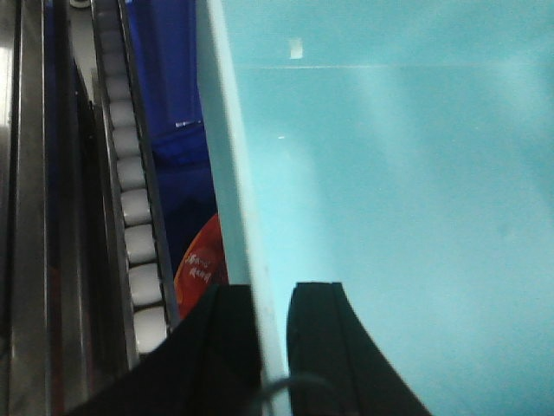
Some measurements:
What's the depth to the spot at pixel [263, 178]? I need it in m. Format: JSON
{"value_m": 0.224}
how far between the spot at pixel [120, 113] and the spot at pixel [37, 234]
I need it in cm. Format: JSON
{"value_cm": 15.2}
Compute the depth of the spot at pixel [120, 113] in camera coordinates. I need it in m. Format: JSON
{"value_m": 0.432}
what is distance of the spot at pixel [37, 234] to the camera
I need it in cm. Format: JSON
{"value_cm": 33.3}
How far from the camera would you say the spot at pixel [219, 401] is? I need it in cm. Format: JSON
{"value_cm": 7.1}
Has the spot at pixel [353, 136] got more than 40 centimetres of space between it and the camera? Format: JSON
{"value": false}
